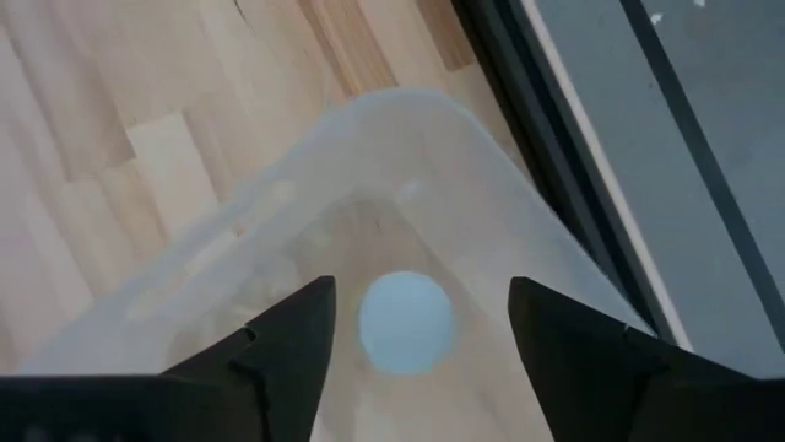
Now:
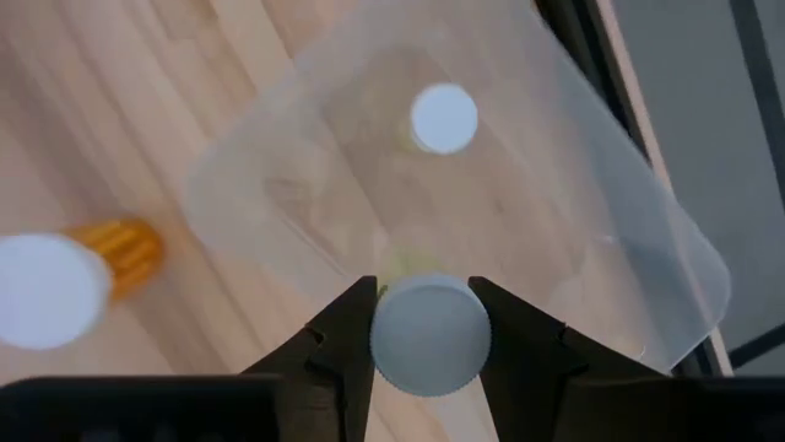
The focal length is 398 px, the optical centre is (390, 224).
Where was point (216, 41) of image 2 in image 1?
[126, 182]
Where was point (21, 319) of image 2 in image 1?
out of view
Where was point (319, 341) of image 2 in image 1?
on the gripper
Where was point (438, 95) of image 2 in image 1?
[389, 282]
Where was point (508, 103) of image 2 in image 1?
[490, 265]
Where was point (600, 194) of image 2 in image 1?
hidden
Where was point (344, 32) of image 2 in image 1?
[288, 177]
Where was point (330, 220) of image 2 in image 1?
hidden
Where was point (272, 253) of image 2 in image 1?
out of view
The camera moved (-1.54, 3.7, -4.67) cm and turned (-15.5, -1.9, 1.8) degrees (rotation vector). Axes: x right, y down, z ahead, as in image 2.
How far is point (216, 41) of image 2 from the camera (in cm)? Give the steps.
In image 1: (126, 182)
Lens distortion: small
With the camera's turn undone = (126, 182) rotated by (15.5, 1.9, -1.8) degrees = (125, 78)
Shift in x = 125 - 216 = -91 px
Pixels from centre = 125 - 390 = -265 px
Depth = (focal length · move right - pixels from centre · move ahead) / shift = (398 · (-1.54) - (-265) · (-4.67)) / (-91) = (-612.92 - 1237.55) / (-91) = -1850.47 / (-91) = 20.3 cm
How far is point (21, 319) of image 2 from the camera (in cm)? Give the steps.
In image 1: out of view, so can't triangulate
Depth ≈ 15.0 cm
